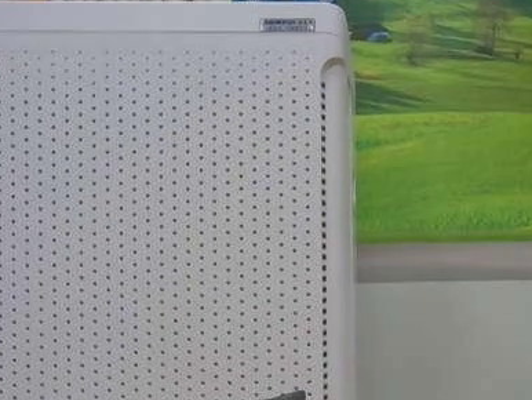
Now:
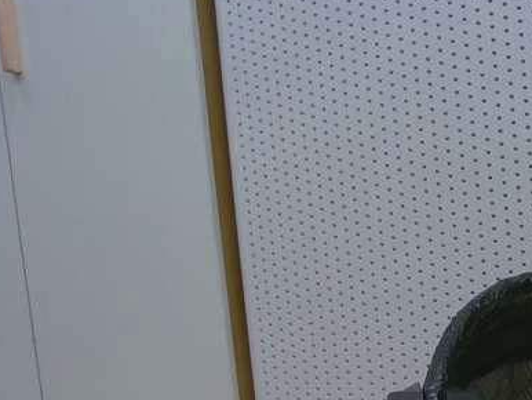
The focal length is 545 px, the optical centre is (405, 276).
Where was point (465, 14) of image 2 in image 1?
[202, 201]
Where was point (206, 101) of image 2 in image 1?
out of view
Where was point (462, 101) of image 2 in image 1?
[193, 284]
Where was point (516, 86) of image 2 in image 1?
[246, 278]
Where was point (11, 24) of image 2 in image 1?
out of view
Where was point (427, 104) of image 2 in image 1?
[157, 281]
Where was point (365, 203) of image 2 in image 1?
[81, 374]
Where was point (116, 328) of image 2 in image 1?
out of view
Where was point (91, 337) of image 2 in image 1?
out of view
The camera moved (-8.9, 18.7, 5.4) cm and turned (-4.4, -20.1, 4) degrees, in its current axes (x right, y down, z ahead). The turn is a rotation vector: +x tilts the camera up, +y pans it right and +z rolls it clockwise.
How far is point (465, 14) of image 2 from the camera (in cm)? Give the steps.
Same point in image 1: (202, 201)
Lens distortion: small
With the camera's turn undone = (202, 201) rotated by (4.4, 20.1, -4) degrees = (395, 171)
Parallax in y = 171 - 14 = 157 px
Pixels from centre = 171 - 276 = -105 px
Depth = (focal length × move down - pixels from centre × move ahead) / parallax = (545 × 18.7 - (-105) × 5.4) / 157 = (10191.5 - (-567)) / 157 = 10758.5 / 157 = 68.5 cm
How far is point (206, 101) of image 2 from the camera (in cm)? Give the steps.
Same point in image 1: out of view, so can't triangulate
Estimated depth ≈ 80.1 cm
